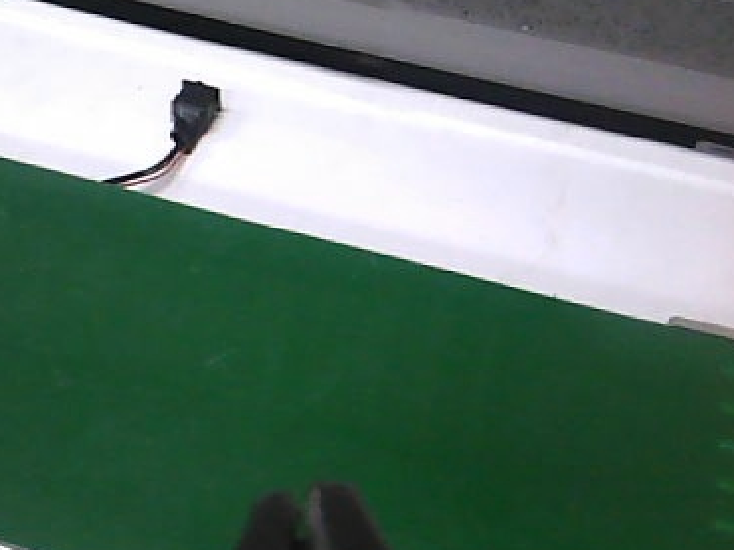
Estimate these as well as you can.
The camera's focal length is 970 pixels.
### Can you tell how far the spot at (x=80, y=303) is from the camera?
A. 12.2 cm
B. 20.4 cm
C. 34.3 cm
C

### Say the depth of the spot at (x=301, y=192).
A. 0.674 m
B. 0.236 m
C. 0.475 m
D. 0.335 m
C

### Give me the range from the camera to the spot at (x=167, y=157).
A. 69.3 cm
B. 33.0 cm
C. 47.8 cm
C

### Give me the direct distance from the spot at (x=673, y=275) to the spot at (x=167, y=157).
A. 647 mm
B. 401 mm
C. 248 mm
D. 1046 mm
C

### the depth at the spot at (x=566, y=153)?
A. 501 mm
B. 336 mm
A

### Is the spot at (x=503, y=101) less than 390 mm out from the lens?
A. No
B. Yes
A

